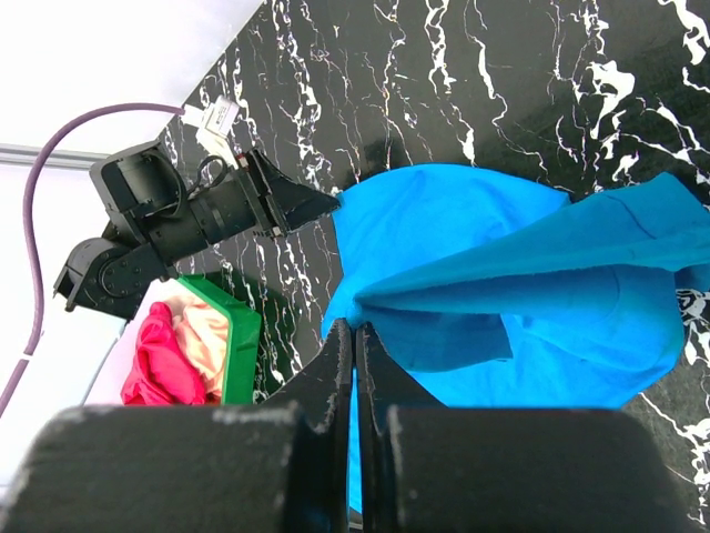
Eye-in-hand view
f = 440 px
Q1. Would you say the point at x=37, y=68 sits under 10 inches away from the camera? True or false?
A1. False.

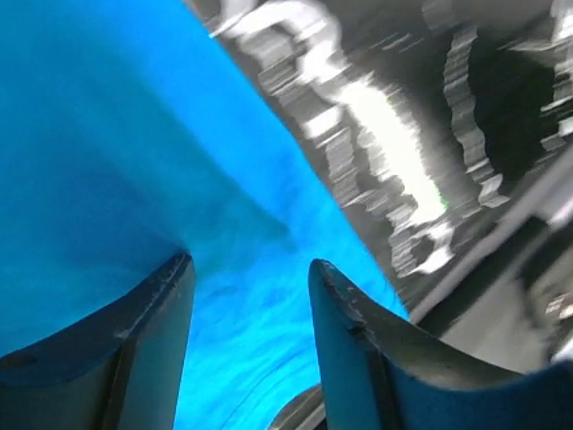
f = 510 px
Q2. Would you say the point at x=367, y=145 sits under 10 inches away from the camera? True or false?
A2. True.

